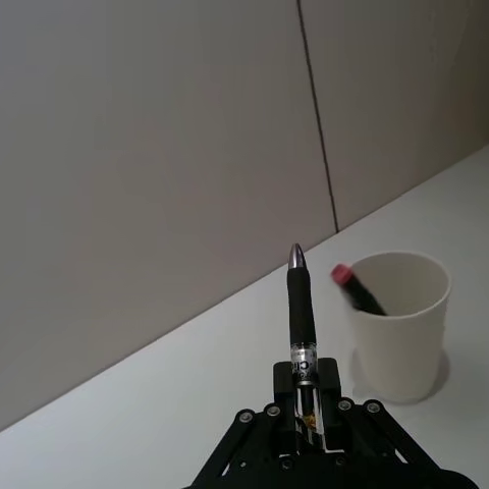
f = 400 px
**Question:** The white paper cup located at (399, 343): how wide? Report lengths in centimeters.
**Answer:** Best guess: 6.8cm.

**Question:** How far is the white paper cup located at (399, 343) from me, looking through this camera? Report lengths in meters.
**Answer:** About 0.293m.

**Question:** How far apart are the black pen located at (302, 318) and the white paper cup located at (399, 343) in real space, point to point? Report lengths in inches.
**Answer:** Roughly 5.5in in a straight line.

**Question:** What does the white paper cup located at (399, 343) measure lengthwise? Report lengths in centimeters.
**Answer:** around 12.5cm

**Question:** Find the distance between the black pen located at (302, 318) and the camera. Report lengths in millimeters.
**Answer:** It's roughly 182mm from the lens.

